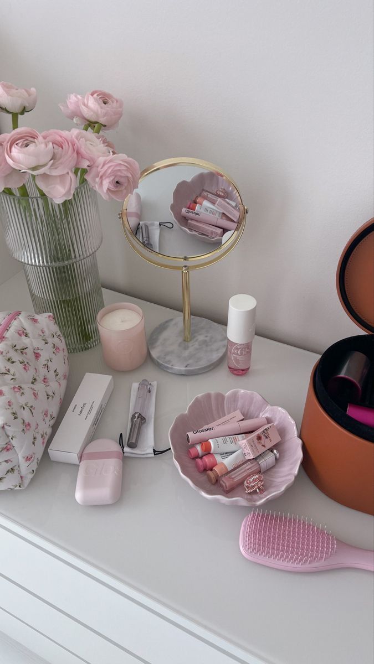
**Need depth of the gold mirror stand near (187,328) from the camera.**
approximately 104.3 cm

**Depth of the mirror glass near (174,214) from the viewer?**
approximately 95.1 cm

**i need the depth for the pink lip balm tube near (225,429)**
approximately 90.5 cm

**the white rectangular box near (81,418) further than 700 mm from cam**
yes

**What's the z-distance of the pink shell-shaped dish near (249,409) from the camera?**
approximately 94.1 cm

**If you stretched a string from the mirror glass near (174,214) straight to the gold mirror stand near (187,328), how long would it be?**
approximately 17.4 cm

